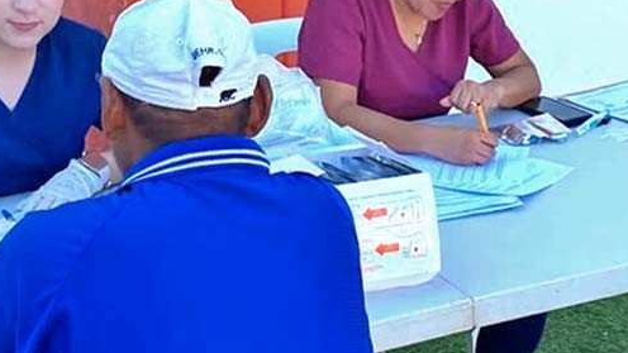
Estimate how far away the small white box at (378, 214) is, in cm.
155.0
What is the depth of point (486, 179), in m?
1.988
